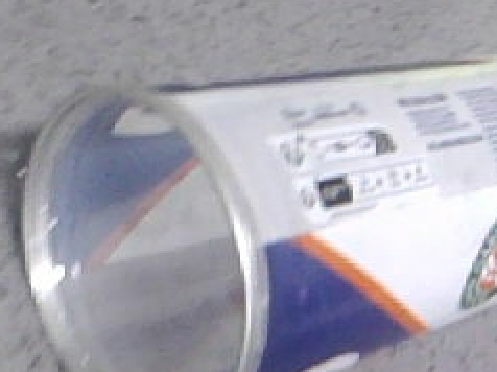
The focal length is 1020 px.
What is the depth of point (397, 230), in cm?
22.5
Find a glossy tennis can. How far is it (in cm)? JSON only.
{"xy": [232, 239], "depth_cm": 19.4}
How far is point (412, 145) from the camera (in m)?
0.237
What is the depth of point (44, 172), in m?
0.251
